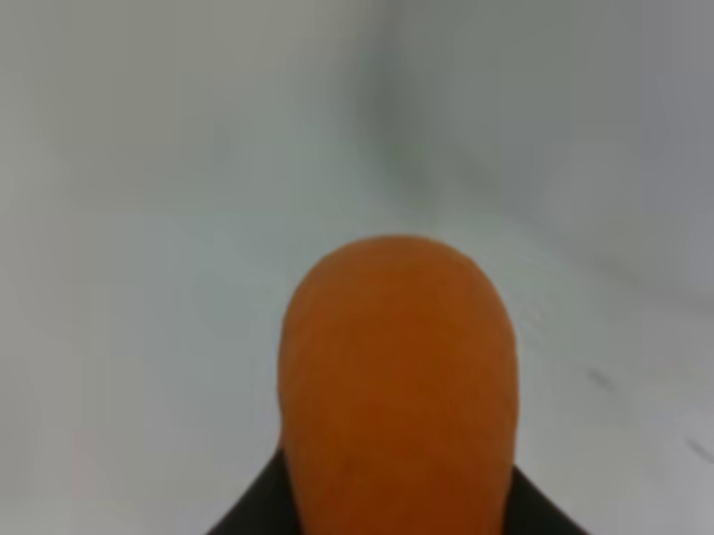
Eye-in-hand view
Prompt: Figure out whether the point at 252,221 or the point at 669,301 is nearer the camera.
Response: The point at 669,301.

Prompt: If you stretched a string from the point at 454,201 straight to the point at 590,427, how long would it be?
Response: 9 centimetres.

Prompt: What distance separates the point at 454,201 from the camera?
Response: 22 centimetres.

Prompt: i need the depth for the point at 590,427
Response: 23 centimetres.

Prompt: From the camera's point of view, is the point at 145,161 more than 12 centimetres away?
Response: Yes.

